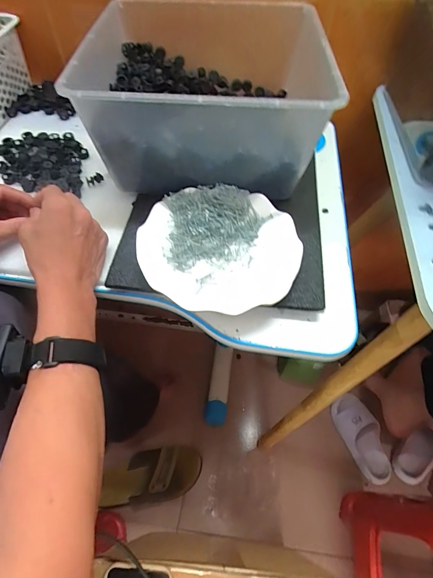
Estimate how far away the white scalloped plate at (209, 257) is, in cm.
38.3
